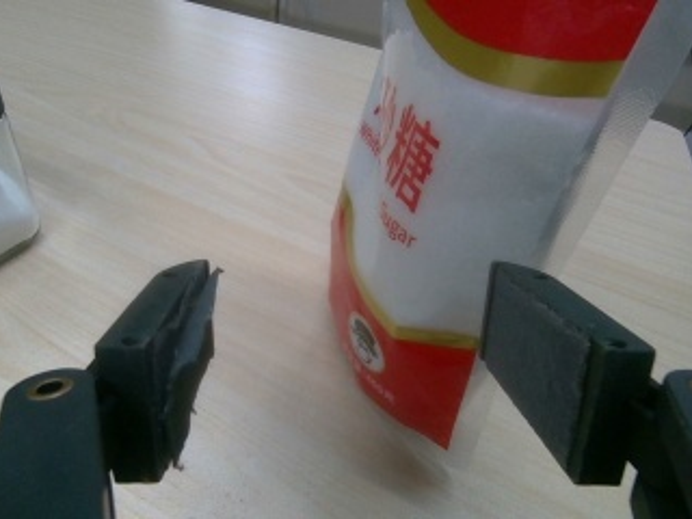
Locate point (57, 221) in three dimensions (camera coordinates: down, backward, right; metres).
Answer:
(-0.021, -0.245, -0.159)

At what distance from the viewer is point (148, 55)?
457 mm

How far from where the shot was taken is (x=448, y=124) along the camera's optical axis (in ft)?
0.357

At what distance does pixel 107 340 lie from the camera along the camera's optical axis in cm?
6.6

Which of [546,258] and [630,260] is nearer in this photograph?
[546,258]

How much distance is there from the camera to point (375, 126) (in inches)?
6.78

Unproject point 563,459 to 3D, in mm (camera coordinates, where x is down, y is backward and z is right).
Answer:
(32, -78, 34)

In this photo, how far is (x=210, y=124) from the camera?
1.188 feet

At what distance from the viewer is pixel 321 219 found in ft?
0.938

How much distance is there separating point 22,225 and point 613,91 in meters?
0.243

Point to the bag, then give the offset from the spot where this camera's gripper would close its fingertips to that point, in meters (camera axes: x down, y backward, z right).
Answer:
(483,217), offset (-0.016, 0.000, 0.033)

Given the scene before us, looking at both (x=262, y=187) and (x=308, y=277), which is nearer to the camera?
(x=308, y=277)

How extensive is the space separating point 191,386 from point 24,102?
377mm

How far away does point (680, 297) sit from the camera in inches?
11.22

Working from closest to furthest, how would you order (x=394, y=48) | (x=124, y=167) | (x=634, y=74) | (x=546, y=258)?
(x=634, y=74), (x=546, y=258), (x=394, y=48), (x=124, y=167)

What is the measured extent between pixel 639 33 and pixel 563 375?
5.7 cm

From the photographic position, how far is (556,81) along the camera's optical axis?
91 mm

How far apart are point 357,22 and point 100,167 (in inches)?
61.32
